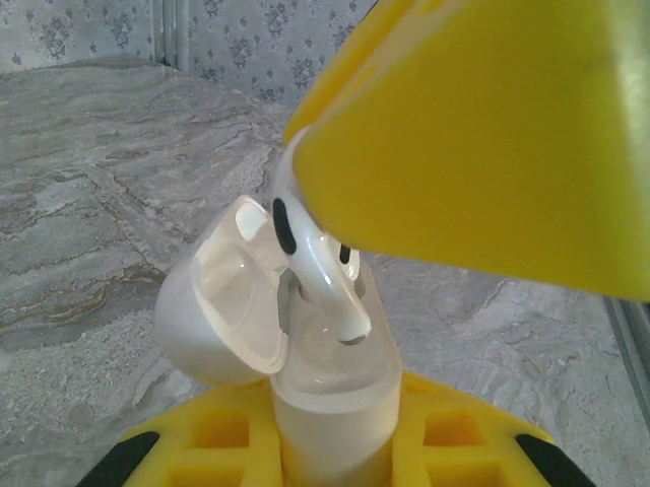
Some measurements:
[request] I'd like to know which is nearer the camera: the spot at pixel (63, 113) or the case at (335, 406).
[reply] The case at (335, 406), I think.
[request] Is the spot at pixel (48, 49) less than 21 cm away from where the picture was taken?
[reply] No.
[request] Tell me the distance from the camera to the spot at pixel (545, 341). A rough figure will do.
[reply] That's 31 cm.
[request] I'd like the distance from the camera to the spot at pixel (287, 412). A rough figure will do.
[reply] Around 6 cm.
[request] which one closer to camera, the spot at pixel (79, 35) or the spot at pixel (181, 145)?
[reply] The spot at pixel (181, 145) is in front.
